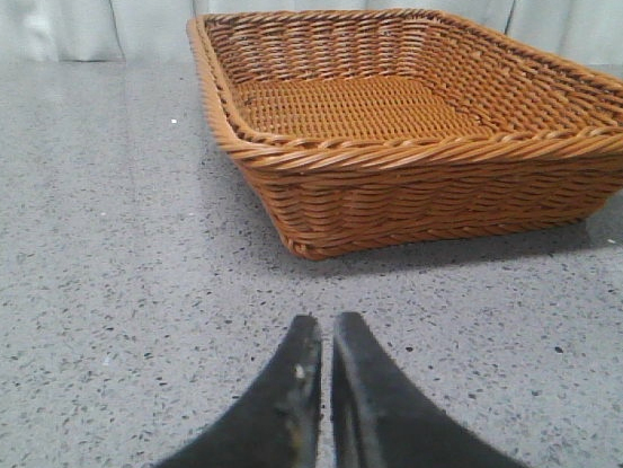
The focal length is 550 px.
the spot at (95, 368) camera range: 20.7 centimeters
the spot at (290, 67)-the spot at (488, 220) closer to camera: the spot at (488, 220)
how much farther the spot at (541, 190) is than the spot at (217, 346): 4.3 centimeters
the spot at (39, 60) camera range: 59.1 centimeters
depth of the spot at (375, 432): 6.8 centimeters
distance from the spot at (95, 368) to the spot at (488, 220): 19.1 centimeters
